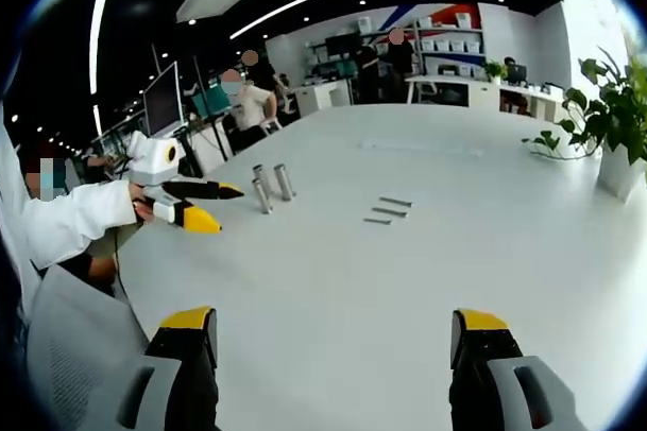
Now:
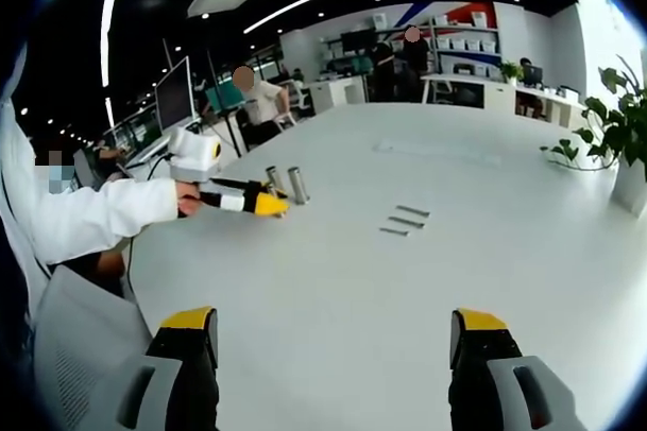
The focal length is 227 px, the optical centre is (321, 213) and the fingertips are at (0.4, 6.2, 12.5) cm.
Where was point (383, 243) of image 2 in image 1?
[367, 234]
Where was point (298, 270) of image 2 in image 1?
[285, 261]
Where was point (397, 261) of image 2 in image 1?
[381, 249]
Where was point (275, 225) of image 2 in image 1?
[263, 221]
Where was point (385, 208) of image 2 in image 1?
[368, 201]
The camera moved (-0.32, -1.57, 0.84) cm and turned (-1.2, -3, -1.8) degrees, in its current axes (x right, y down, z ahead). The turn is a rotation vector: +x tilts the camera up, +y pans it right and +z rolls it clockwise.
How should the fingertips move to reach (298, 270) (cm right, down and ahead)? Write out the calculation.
In image 1: (285, 261)
Lens distortion: small
With the camera's turn undone = (285, 261) rotated by (1.2, 3, 1.8) degrees = (296, 255)
Parallax in y = 255 - 270 = -15 px
Pixels from centre = 255 - 213 = 42 px
Depth = (focal length * move down - pixels from centre * move ahead) / parallax = (227 * (-1.57) - 42 * 0.84) / (-15) = (-356.39 - 35.28) / (-15) = -391.67 / (-15) = 26.1 cm
Right of the camera ~ -2.8 cm
Down from the camera ~ 6.7 cm
From the fingertips = (right, down, depth) - fingertips = (-2.8, 6.7, 26.1) - (0.4, 6.2, 12.5) = (-3.2, 0.5, 13.6) cm
Between the fingers? no
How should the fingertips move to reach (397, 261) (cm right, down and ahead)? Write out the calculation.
In image 1: (381, 249)
Lens distortion: too large to triangulate
Depth ~ 24.7 cm
Right of the camera ~ 8.7 cm
Down from the camera ~ 5.6 cm
From the fingertips = (right, down, depth) - fingertips = (8.7, 5.6, 24.7) - (0.4, 6.2, 12.5) = (8.3, -0.6, 12.2) cm
Between the fingers? no
